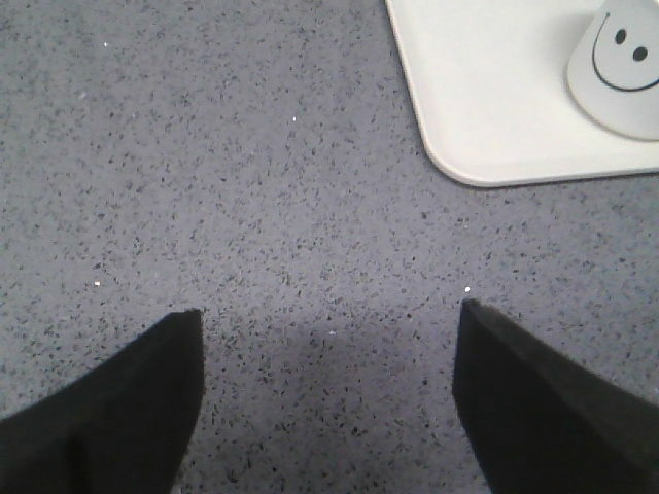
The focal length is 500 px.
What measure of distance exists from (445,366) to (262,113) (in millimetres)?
180

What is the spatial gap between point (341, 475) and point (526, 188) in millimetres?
186

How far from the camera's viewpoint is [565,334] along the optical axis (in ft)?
0.841

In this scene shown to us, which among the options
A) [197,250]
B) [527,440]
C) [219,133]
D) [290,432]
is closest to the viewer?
[527,440]

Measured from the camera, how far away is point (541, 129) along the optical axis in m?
0.315

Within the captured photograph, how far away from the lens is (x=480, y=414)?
10.1 cm

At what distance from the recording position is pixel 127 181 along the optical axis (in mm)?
282

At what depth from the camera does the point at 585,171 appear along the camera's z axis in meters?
0.293

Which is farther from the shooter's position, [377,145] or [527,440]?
[377,145]

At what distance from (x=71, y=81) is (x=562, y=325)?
0.314m

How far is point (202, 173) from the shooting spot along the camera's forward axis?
28.7 cm

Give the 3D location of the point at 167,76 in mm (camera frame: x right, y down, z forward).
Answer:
(-102, -92, 318)

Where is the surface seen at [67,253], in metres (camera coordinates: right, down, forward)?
(-0.135, 0.015, 0.261)

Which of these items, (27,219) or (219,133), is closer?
(27,219)

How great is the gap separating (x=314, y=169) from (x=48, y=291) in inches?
5.96

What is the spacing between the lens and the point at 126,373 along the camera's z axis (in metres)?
0.083

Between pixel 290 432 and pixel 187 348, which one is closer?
pixel 187 348

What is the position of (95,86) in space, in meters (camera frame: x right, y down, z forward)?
(-0.144, -0.084, 0.311)

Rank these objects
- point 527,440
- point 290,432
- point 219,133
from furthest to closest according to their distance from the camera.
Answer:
point 219,133
point 290,432
point 527,440

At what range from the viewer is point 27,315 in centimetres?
24.6

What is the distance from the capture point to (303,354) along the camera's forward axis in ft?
0.801

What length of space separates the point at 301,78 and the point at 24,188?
0.564 ft

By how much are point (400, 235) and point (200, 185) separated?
0.115 meters
